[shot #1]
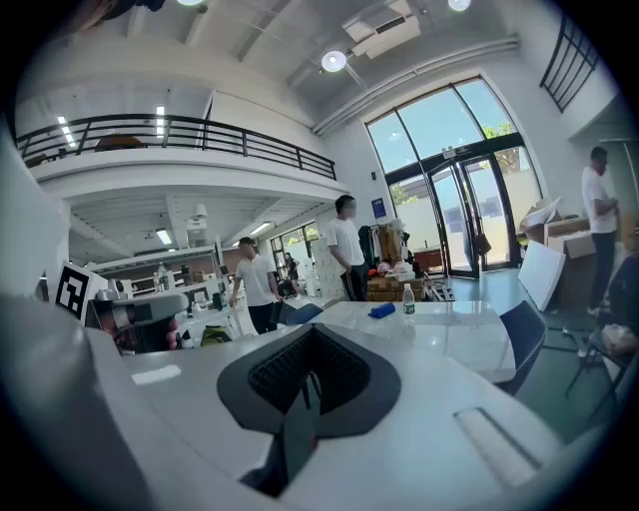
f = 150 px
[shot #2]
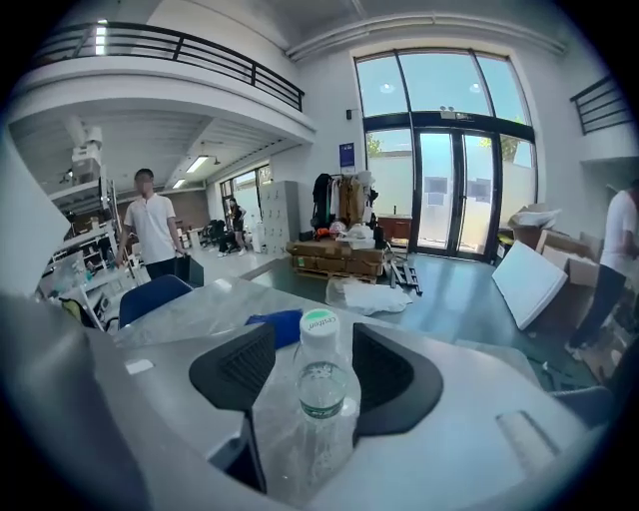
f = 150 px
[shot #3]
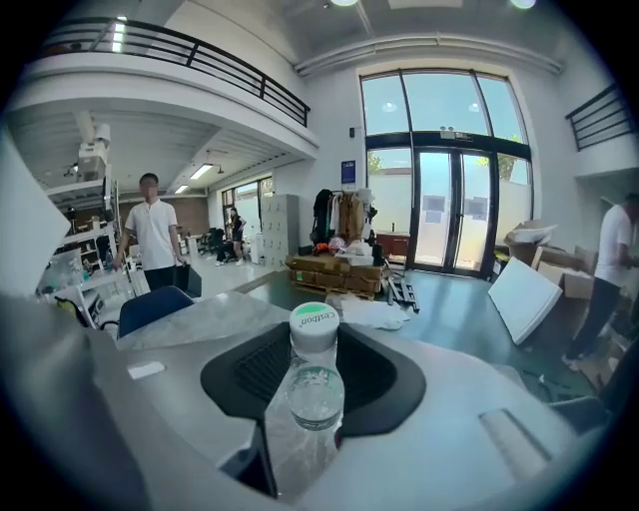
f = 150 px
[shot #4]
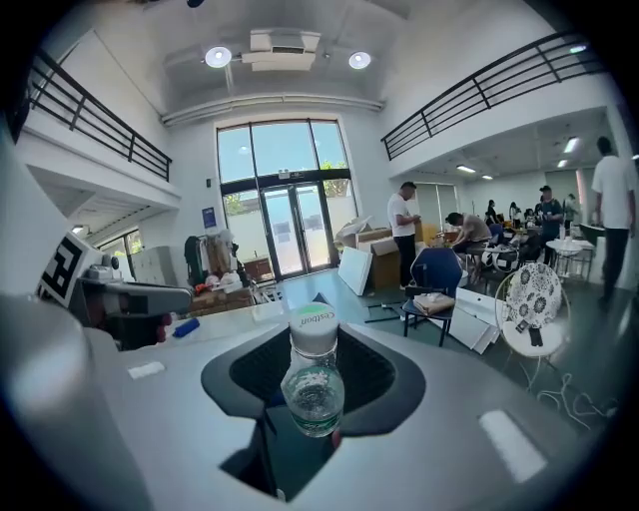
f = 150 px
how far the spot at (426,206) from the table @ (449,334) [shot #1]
3.25 m
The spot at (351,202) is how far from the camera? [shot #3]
2.44 m
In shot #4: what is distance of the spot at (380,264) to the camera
2.26 m
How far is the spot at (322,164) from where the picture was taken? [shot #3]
2.85 m
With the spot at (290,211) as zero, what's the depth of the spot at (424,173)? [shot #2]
-0.98 m
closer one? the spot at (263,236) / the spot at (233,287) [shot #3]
the spot at (233,287)
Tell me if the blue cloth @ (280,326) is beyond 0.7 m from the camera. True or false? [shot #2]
false
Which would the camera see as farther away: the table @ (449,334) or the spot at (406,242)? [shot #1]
the spot at (406,242)
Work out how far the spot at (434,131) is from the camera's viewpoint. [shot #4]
2.29 m
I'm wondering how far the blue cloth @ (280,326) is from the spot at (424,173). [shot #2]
3.09 m
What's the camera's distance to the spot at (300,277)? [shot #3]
2.08 m
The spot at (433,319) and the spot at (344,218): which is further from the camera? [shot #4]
the spot at (344,218)
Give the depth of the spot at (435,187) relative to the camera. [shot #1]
2.63 m
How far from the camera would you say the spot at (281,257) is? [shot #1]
6.05 m
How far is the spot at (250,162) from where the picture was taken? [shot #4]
3.19 m
